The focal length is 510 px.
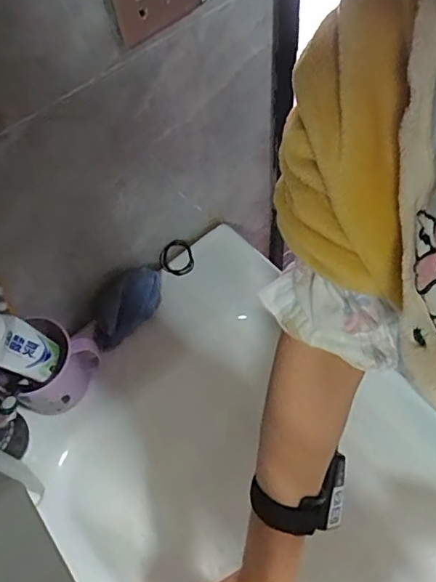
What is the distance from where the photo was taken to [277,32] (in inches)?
21.41

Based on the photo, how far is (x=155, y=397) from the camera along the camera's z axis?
0.628 meters

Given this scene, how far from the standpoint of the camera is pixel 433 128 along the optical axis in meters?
0.196

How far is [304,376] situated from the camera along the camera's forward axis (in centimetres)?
39.4

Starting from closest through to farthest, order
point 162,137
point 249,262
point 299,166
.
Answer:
point 299,166 < point 162,137 < point 249,262

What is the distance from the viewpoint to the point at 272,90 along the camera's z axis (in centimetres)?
60.4

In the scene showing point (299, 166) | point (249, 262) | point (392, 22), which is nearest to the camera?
point (392, 22)

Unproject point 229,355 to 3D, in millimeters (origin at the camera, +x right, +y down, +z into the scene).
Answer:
(15, 82, 659)

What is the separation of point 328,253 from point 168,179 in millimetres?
337

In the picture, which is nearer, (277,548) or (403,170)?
(403,170)

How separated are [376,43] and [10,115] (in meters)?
0.297

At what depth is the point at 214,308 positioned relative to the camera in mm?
652

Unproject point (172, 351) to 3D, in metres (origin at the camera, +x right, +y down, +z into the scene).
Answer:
(-0.055, 0.073, 0.635)

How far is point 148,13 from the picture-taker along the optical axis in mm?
414

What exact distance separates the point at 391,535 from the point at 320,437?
0.337 m

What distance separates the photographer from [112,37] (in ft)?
1.357

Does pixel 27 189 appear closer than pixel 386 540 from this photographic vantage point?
Yes

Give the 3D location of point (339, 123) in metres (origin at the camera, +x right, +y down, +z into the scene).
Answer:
(0.057, -0.079, 0.236)

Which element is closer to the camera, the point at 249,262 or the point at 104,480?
the point at 104,480

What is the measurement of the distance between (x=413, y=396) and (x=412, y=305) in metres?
0.356

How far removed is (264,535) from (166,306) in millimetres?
302

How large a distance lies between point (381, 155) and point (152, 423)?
1.588ft

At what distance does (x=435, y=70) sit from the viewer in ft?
0.622
